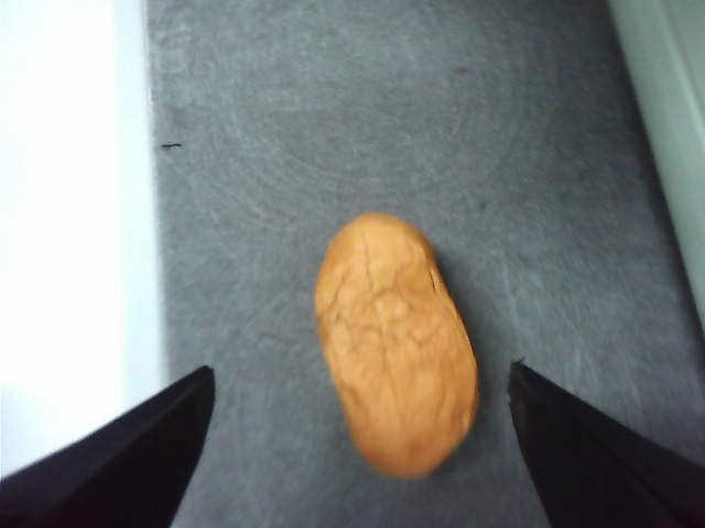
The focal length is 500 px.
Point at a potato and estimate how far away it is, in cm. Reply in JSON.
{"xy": [394, 341], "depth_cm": 15.6}
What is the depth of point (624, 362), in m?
0.206
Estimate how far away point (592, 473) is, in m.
0.085
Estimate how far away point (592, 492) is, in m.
0.086
